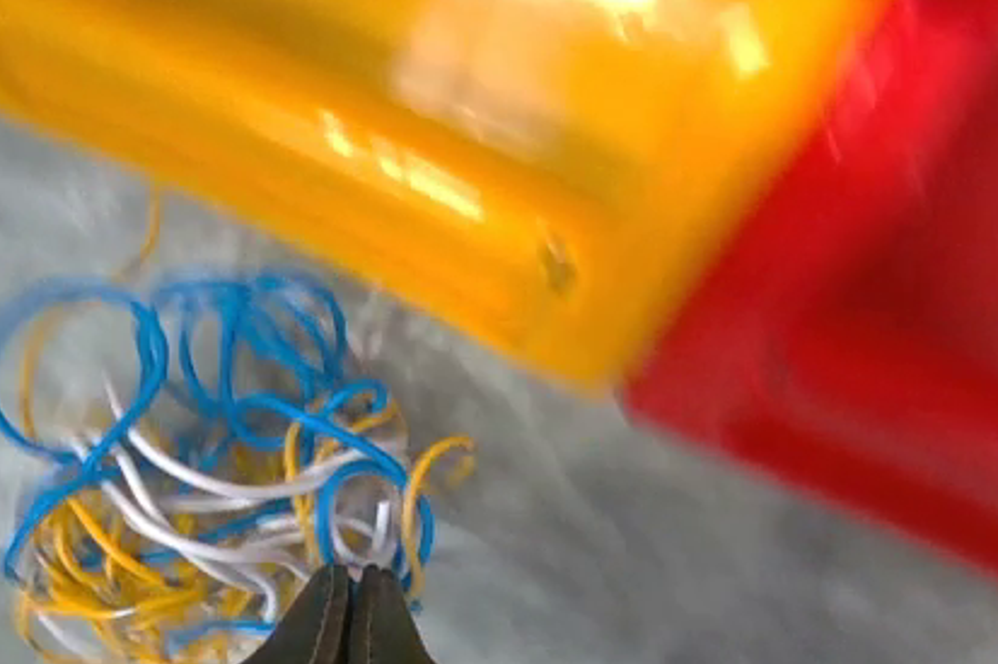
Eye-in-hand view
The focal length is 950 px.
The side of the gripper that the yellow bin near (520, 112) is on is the right.
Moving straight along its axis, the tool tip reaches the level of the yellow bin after 7 centimeters.
